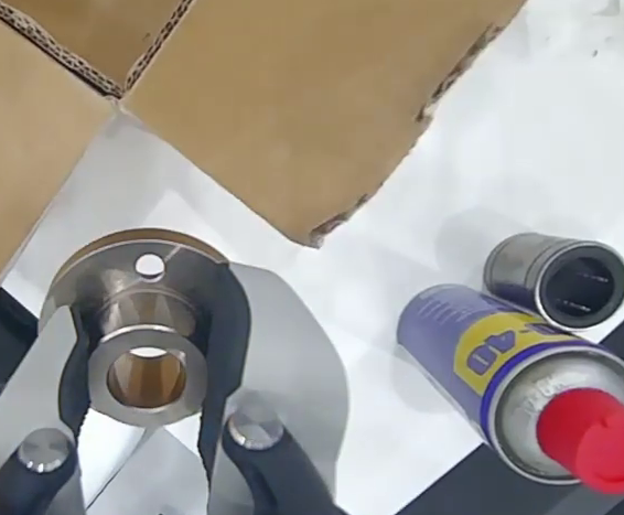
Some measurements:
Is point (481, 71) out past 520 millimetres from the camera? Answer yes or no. No.
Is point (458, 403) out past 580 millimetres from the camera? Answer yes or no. No.
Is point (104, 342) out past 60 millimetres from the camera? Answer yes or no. Yes.
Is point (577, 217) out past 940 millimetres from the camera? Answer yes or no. No.
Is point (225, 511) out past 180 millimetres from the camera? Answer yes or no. No.
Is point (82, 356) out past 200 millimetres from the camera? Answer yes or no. No.
